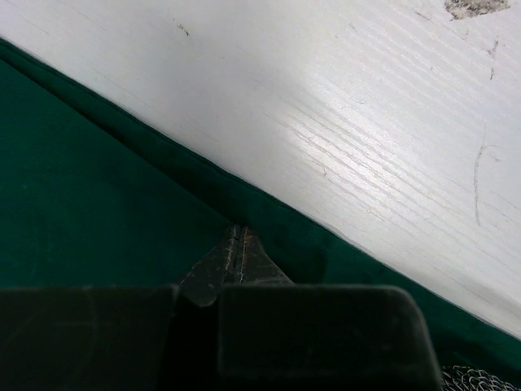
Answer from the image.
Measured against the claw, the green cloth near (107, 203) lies left.
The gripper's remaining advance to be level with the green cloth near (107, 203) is 0.016 metres.
